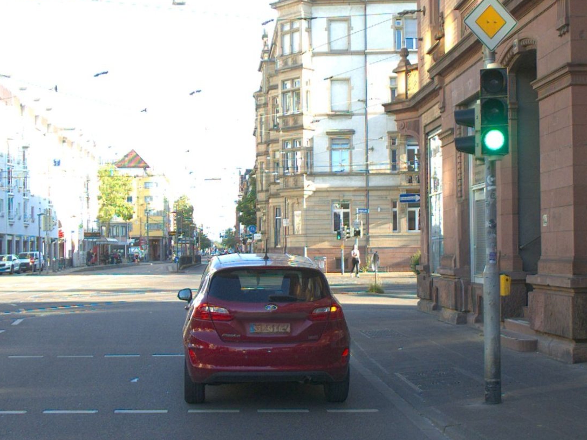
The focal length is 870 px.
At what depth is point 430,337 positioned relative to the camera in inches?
562

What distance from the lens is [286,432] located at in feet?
25.7

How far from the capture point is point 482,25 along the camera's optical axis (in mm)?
8671

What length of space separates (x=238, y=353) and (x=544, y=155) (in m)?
5.81

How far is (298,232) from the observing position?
196 ft

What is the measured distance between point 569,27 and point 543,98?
3.55ft

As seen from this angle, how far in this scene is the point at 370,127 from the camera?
58980 mm

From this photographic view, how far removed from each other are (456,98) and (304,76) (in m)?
43.1

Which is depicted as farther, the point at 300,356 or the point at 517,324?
the point at 517,324

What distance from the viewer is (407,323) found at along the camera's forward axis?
16.7 metres

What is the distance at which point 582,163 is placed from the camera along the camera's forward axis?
1085 centimetres

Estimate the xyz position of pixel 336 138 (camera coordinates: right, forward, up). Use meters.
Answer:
(2.96, 59.25, 5.25)

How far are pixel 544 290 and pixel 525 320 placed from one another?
4.50 ft

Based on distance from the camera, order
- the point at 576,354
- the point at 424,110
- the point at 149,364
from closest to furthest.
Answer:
1. the point at 576,354
2. the point at 149,364
3. the point at 424,110

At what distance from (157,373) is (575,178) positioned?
5.71m

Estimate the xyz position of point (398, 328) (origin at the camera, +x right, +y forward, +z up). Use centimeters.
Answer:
(191, 1581, -189)

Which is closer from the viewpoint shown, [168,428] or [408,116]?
[168,428]

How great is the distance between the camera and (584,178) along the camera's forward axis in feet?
35.5

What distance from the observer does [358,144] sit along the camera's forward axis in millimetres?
59149

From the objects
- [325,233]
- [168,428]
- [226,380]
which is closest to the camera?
[168,428]

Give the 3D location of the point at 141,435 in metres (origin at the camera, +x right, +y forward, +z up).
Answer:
(-1.29, 7.36, -1.75)

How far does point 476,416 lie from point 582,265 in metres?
3.57

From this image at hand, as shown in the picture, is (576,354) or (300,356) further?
(576,354)
